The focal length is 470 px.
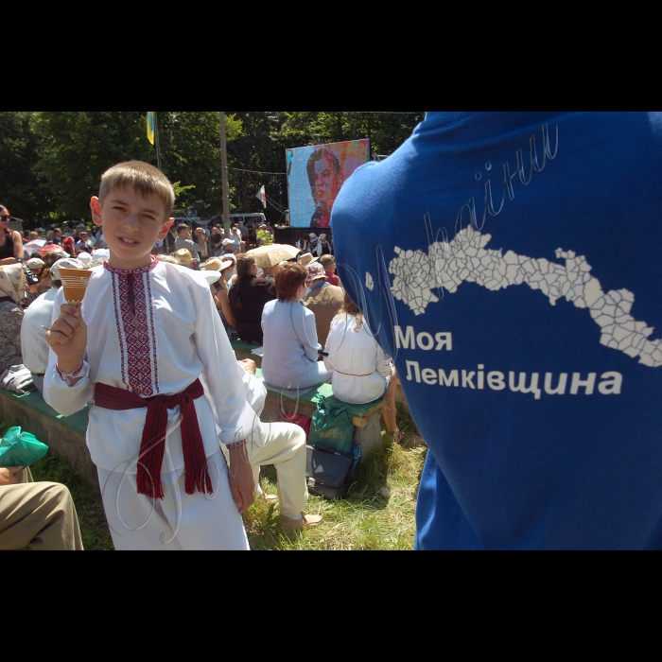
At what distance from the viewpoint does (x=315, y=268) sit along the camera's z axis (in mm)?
5238

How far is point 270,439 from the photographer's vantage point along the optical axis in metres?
2.57

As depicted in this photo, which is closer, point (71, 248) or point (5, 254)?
point (5, 254)

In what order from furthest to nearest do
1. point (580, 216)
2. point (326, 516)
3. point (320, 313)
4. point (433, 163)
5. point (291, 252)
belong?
point (291, 252) > point (320, 313) > point (326, 516) > point (433, 163) > point (580, 216)

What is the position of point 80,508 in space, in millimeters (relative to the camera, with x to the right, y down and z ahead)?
(-1704, 1208, 3201)

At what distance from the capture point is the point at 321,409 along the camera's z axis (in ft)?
12.0

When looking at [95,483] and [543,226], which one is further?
[95,483]

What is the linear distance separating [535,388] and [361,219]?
1.29 feet

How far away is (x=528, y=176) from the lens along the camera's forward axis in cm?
65

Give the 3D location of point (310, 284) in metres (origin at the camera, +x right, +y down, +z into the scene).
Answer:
(-0.22, -0.51, 5.16)

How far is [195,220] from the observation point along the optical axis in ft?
73.6

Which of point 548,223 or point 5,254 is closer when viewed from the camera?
point 548,223

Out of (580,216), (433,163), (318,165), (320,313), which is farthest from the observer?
(318,165)

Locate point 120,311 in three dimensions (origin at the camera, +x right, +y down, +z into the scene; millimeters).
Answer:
(-669, -62, 1495)

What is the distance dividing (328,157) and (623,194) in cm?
1659

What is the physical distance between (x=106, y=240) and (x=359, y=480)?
265 centimetres

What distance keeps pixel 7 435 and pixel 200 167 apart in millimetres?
13865

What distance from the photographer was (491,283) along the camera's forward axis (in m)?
0.69

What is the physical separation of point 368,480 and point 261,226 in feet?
60.3

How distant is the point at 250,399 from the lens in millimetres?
2238

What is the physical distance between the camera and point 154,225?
148 cm

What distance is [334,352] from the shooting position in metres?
3.71

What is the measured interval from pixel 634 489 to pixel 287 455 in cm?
221
